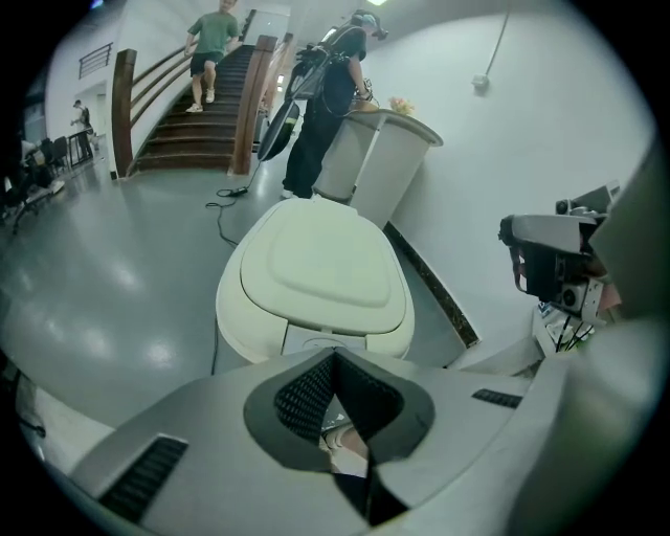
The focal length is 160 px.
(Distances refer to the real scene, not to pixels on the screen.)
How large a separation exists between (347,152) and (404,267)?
107.6cm

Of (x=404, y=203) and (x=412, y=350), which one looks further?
(x=404, y=203)

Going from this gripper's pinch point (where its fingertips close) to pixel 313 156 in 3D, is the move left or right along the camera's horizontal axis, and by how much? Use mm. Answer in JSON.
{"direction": "left", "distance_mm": 166}

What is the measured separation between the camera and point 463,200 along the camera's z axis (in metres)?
0.755

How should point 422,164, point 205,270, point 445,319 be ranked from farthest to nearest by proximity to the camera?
point 422,164 → point 445,319 → point 205,270

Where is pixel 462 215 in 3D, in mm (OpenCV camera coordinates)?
(752, -315, 772)

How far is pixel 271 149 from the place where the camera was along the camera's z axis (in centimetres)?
78.4

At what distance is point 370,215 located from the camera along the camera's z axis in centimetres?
99.7

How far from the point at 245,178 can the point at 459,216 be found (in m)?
1.774

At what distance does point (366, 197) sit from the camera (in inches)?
36.92

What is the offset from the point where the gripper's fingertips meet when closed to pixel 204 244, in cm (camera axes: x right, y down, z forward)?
(-65.3, -16.8, 53.2)

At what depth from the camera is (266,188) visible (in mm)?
1243

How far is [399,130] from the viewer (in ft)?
2.092

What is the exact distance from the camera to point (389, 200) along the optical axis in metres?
0.926

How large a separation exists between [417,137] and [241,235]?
1073mm

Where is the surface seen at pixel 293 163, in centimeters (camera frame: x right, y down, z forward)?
(-31.9, -78.3, 104.2)

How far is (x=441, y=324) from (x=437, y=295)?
199 mm

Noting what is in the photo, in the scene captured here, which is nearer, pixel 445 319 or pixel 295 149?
pixel 445 319

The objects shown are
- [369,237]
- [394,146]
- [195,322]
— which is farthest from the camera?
[394,146]

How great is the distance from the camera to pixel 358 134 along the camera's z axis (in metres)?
1.072

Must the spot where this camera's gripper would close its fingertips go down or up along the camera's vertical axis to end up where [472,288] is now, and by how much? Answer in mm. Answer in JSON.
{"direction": "down", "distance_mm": 63}

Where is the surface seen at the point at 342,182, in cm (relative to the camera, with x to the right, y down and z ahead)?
(6.4, -81.6, 140.4)

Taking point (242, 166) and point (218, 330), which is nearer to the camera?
point (218, 330)

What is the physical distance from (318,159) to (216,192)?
0.832 m

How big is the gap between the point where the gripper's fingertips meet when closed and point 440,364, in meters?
0.807

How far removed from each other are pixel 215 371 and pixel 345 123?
1.695 metres

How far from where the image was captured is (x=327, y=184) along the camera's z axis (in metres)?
1.436
